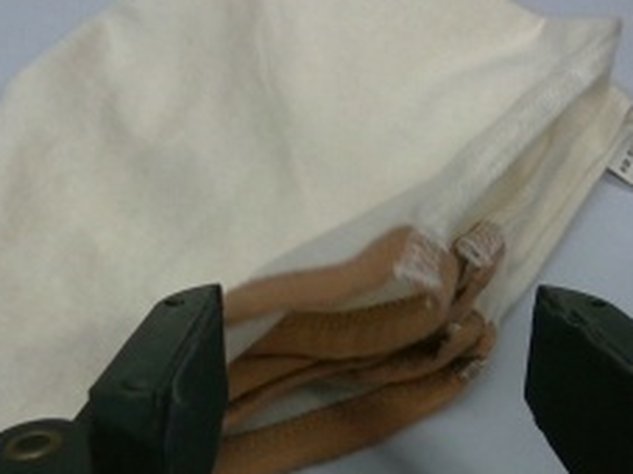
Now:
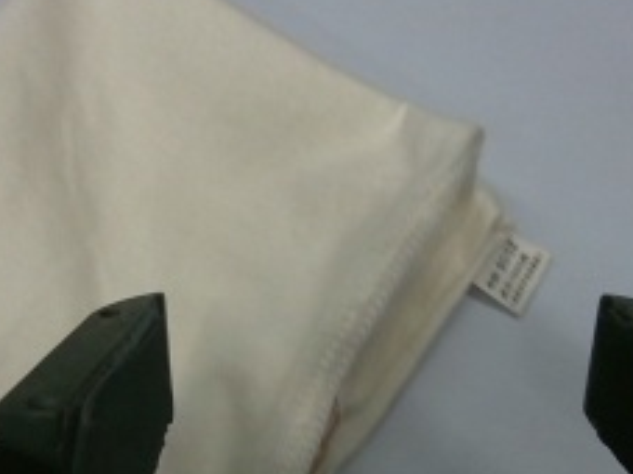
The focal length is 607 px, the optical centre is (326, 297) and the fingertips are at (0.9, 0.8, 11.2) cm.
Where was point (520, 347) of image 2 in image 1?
out of view
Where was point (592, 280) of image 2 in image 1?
out of view
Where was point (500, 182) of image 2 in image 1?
[632, 80]
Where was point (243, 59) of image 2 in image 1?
out of view
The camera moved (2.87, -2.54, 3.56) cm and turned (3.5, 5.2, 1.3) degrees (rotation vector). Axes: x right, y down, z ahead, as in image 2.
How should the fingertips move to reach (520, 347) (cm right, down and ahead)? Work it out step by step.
Same point in image 1: out of view, so can't triangulate
Depth by eye ~ 14.4 cm
Right of the camera = (x - centre x) * depth / focal length = (520 - 326) * 14.4 / 607 = 4.6 cm
Down from the camera = (y - centre y) * depth / focal length = (347 - 297) * 14.4 / 607 = 1.2 cm
From the fingertips = (right, down, depth) - fingertips = (4.6, 1.2, 14.4) - (0.9, 0.8, 11.2) = (3.7, 0.4, 3.2) cm
Is that point where the fingertips would close? no
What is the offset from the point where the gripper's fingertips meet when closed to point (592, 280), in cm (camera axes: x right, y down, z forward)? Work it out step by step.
Same point in image 1: out of view, so can't triangulate
Depth by eye ~ 15.2 cm
Right of the camera = (x - centre x) * depth / focal length = (592 - 326) * 15.2 / 607 = 6.7 cm
Down from the camera = (y - centre y) * depth / focal length = (280 - 297) * 15.2 / 607 = -0.4 cm
From the fingertips = (right, down, depth) - fingertips = (6.7, -0.4, 15.2) - (0.9, 0.8, 11.2) = (5.8, -1.2, 4.0) cm
Is that point where the fingertips would close? no
